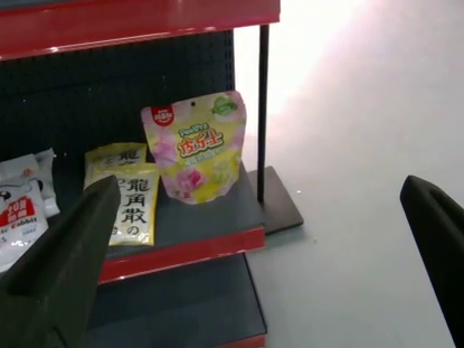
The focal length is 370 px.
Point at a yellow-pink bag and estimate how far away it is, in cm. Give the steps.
Position in the image: (193, 146)
Edges: (155, 159), (242, 140)
Span in pixels = √((242 - 155)² + (159 - 140)²) = 89 px
Actual span ≈ 15.9 cm
Distance = focal length × actual span / span in pixels = 370 × 15.9 / 89 = 66.1 cm
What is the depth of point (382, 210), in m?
1.33
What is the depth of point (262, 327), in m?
0.98
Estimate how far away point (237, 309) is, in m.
1.01
